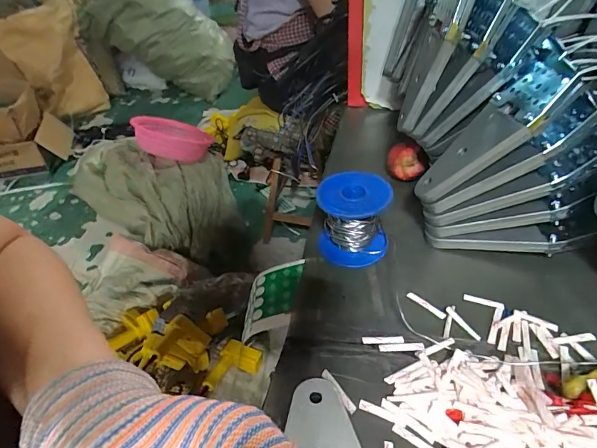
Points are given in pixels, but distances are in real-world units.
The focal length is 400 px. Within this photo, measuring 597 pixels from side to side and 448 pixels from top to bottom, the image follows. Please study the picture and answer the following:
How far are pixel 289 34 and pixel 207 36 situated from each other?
163.8 centimetres

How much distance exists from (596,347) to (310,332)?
0.204 metres

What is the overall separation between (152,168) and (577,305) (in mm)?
1476

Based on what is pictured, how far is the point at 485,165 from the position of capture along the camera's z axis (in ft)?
0.992

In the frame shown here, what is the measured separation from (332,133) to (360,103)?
1.419 ft

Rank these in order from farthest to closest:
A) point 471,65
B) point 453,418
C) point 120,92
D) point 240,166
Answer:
point 120,92 > point 240,166 > point 471,65 > point 453,418

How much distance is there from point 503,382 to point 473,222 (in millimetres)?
138

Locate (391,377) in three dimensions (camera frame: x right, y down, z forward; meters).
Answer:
(0.063, 0.103, 0.266)

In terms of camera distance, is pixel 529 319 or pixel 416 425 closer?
pixel 416 425

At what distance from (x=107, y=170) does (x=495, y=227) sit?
5.018 ft

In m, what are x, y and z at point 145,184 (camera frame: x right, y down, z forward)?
(-0.558, -0.144, 1.478)

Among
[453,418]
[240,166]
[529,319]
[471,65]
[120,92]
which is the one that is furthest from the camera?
[120,92]

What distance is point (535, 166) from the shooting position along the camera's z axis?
29.8cm

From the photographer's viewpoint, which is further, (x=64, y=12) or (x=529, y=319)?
(x=64, y=12)

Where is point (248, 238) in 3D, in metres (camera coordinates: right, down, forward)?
(-0.191, 0.056, 1.542)

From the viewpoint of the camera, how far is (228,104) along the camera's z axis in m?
2.367

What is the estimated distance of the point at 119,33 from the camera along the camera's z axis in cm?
213.5

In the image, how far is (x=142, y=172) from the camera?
150.7 cm

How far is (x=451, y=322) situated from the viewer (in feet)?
0.981

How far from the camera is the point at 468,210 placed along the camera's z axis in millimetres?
332

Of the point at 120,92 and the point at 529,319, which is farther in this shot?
the point at 120,92

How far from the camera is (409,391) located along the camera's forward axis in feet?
0.840

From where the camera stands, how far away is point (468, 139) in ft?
1.106
